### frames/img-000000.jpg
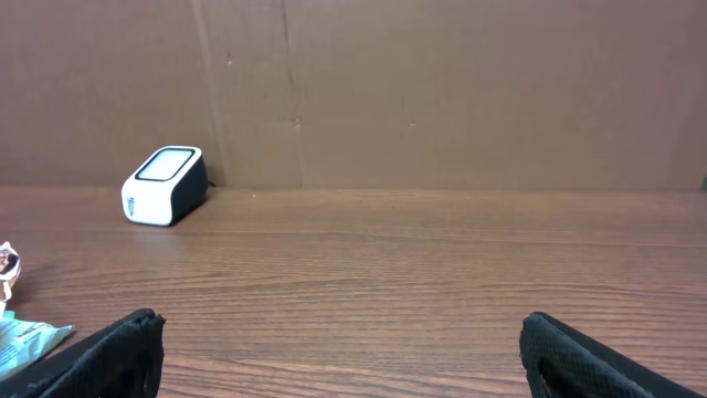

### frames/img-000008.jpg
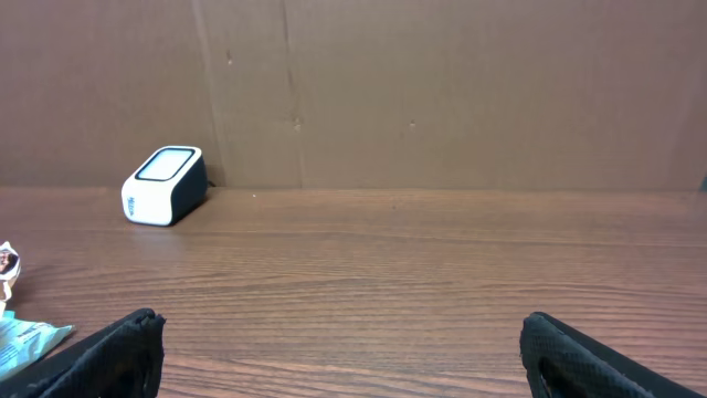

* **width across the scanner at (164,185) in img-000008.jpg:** 144 millimeters
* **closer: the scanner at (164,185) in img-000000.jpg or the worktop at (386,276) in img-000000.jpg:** The worktop
